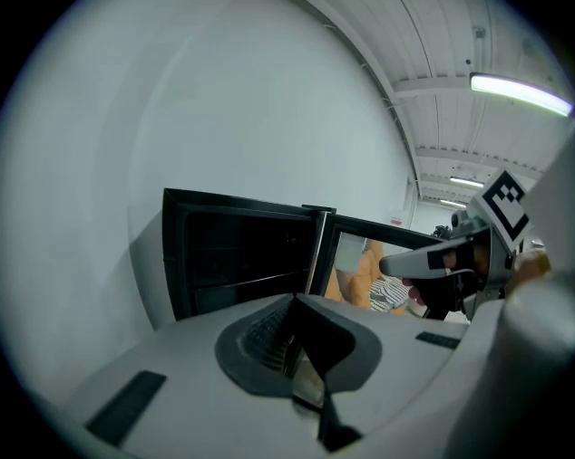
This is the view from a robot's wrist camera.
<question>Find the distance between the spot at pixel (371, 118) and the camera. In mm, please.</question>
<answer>1065 mm</answer>
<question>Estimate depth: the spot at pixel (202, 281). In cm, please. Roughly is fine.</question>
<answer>23 cm</answer>
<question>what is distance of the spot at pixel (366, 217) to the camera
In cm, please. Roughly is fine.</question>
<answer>141 cm</answer>
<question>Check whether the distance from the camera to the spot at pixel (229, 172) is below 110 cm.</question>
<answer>yep</answer>
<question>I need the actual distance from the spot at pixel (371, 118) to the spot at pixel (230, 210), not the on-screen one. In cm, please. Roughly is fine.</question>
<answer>173 cm</answer>
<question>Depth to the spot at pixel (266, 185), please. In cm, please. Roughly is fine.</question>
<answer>63 cm</answer>
